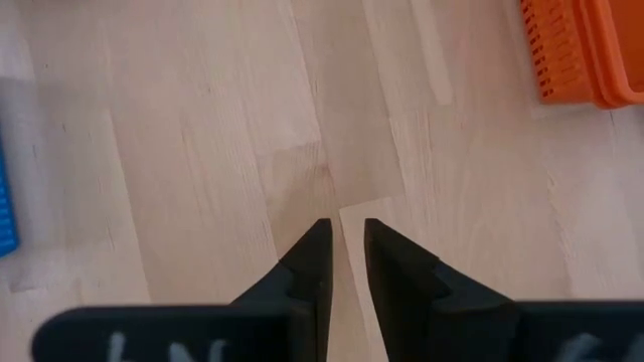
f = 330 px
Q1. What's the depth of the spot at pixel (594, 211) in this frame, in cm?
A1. 22.2 cm or so.

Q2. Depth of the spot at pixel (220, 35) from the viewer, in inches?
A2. It's 9.1 in away.

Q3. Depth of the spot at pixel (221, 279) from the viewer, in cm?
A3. Its depth is about 22.7 cm.

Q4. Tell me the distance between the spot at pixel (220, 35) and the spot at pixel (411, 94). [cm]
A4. Looks like 14.0 cm.

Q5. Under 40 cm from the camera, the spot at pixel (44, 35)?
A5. Yes.

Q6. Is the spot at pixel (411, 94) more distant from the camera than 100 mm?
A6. Yes.

